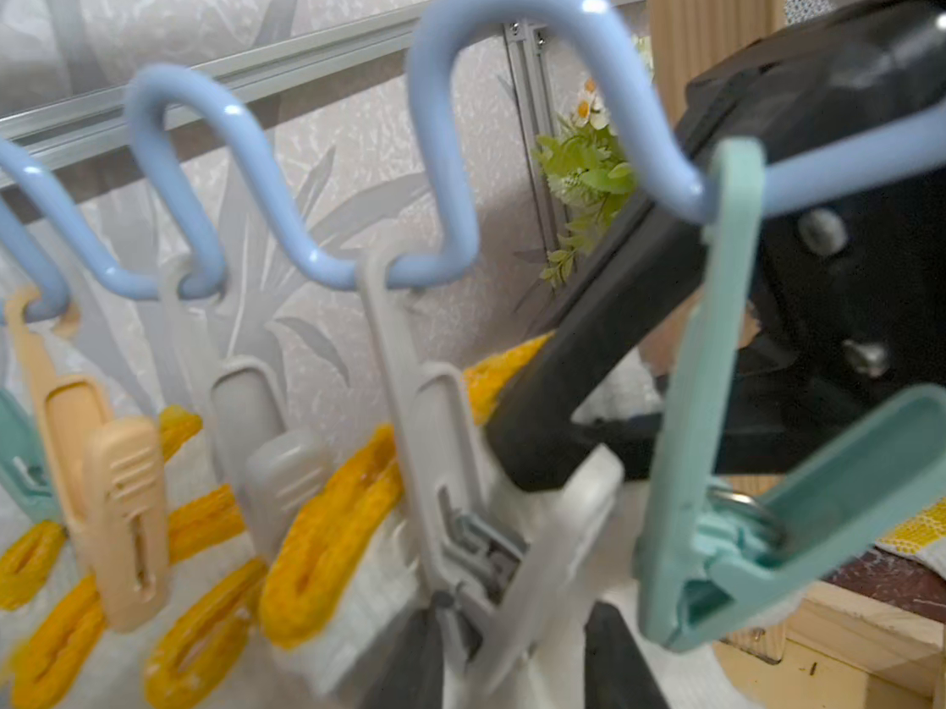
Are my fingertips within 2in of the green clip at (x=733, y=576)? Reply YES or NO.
YES
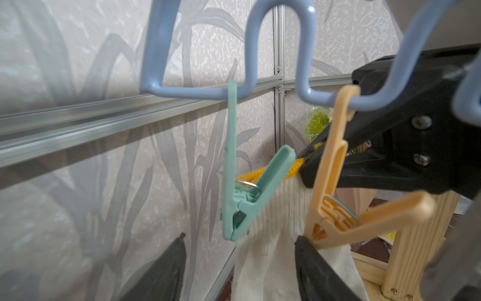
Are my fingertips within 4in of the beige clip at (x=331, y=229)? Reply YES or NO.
YES
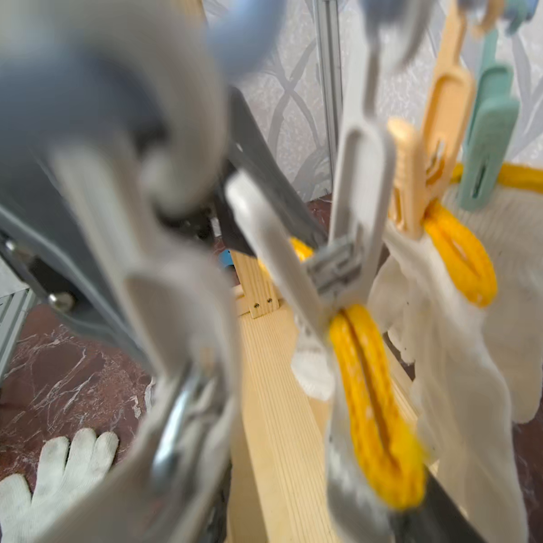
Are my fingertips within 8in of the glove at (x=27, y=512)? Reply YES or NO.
NO
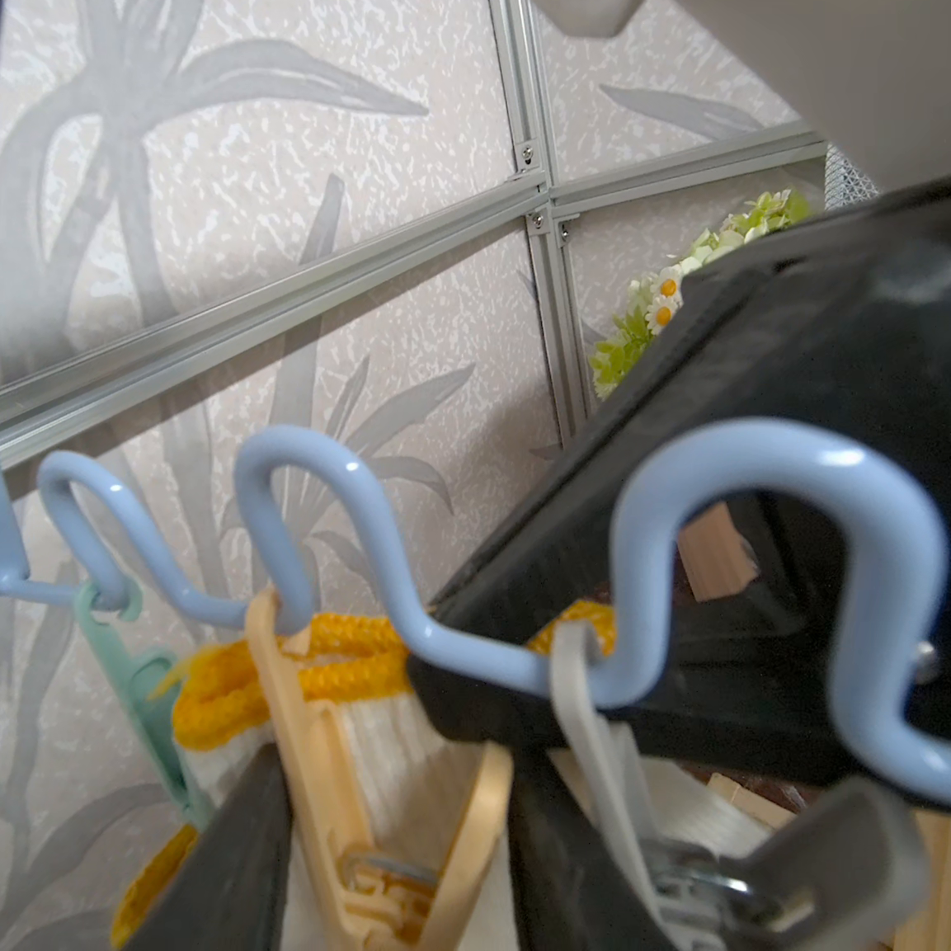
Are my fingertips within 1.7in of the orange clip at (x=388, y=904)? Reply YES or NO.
YES
